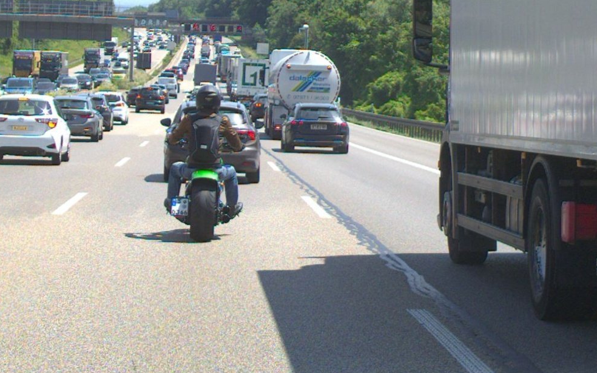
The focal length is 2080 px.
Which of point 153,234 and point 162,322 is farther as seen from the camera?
point 153,234

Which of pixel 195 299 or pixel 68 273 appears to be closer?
pixel 195 299

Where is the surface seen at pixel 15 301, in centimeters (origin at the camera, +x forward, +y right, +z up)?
(1519, -207, -83)

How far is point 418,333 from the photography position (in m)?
13.6

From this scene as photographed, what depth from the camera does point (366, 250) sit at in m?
20.7

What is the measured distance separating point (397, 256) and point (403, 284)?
2.98 meters

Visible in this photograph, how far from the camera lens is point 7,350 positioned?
1232 centimetres

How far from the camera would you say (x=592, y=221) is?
1317 centimetres

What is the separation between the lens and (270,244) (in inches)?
840

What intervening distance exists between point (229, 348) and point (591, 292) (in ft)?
8.10

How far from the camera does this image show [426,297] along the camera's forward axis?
16.1 meters

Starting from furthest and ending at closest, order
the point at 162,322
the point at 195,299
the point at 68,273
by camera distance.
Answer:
the point at 68,273 > the point at 195,299 > the point at 162,322

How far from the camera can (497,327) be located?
1390cm

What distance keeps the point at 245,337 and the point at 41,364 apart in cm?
182

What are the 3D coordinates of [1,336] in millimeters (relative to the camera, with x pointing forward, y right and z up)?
(13088, -1870, -937)

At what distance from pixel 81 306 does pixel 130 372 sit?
3348 millimetres

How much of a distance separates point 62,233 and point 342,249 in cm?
335

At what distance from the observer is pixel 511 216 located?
17.8 m

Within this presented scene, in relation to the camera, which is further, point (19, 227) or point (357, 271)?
point (19, 227)

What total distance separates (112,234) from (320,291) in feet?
21.5

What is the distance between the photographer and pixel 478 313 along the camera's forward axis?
1489 cm

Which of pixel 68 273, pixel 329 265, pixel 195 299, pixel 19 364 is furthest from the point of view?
pixel 329 265

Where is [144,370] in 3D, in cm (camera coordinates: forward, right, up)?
(1154, -85, -101)
